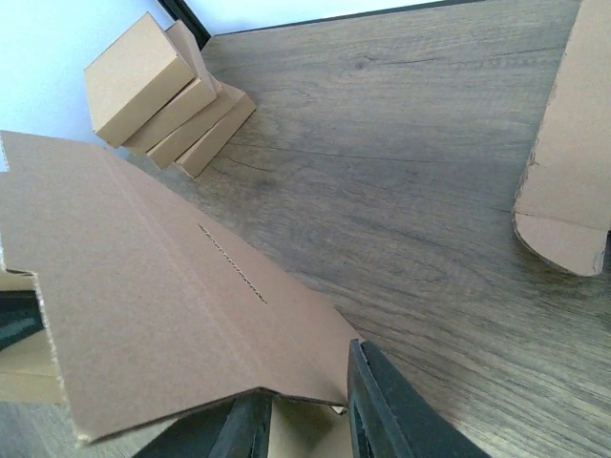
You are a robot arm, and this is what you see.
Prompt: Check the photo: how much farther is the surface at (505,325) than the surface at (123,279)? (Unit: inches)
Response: 7.2 in

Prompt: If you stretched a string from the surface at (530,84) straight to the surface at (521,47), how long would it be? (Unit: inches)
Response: 2.1 in

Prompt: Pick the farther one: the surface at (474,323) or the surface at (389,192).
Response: The surface at (389,192)

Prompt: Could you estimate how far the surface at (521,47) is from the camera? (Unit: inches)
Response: 14.3 in

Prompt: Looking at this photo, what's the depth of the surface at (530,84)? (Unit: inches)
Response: 13.3 in

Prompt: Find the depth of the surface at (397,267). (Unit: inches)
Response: 12.5 in

